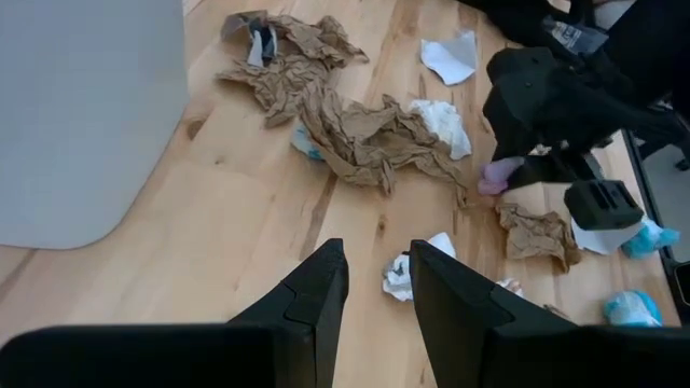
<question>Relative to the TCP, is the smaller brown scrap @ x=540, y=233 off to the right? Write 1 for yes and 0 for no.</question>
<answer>1</answer>
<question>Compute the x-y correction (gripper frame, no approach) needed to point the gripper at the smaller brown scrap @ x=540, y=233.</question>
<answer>175 mm right, 92 mm down</answer>
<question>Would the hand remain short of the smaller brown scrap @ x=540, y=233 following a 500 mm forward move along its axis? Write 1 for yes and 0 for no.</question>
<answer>0</answer>
